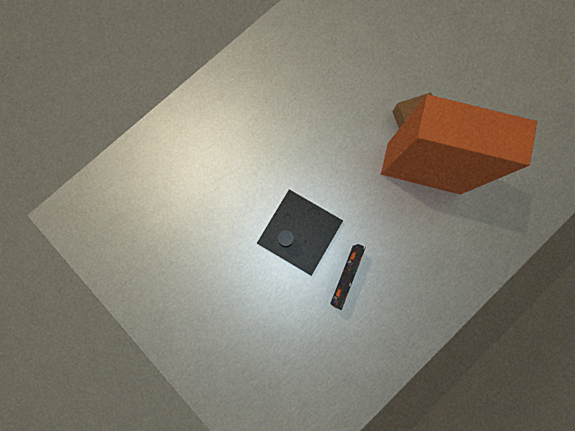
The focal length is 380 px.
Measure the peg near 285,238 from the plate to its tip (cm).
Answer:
4.8
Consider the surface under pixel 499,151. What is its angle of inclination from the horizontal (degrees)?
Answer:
0
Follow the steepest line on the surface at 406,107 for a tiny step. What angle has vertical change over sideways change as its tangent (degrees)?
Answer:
1
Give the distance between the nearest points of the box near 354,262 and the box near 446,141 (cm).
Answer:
13.4
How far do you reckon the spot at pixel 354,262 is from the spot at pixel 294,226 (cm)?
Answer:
11.8
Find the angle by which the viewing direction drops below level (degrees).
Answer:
82
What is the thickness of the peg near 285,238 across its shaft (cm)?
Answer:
2.4
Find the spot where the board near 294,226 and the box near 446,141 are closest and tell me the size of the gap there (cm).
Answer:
10.6
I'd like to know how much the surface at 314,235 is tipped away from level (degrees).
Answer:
0
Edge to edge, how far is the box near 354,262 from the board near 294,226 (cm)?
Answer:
3.6
